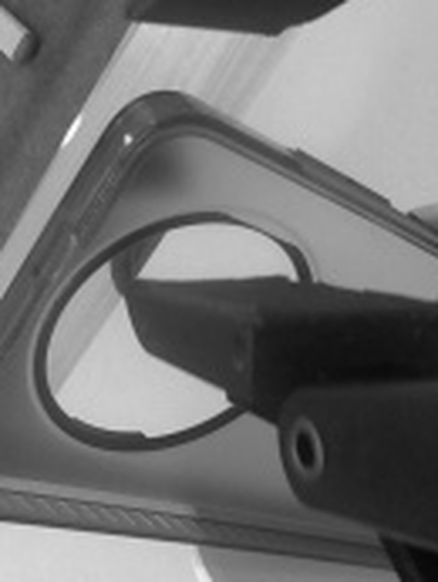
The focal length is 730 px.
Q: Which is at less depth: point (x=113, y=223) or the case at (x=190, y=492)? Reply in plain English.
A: Between point (x=113, y=223) and the case at (x=190, y=492), the one closer to the camera is point (x=113, y=223).
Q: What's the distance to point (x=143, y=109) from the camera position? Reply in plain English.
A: The depth of point (x=143, y=109) is 10.2cm.
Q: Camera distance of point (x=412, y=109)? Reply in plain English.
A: From the viewpoint of this photo, point (x=412, y=109) is 24.6cm away.
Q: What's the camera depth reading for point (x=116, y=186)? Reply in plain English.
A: Relative to the camera, point (x=116, y=186) sits at a depth of 10.5cm.
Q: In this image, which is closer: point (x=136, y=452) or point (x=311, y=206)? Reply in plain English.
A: Of point (x=136, y=452) and point (x=311, y=206), the camera is closer to point (x=311, y=206).
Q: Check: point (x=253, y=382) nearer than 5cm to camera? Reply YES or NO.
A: NO
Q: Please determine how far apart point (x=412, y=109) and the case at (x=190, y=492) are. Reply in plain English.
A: The direct distance between point (x=412, y=109) and the case at (x=190, y=492) works out to 15.4cm.
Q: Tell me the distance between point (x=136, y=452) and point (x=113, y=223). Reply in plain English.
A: The vector from point (x=136, y=452) to point (x=113, y=223) has a length of 5.4cm.
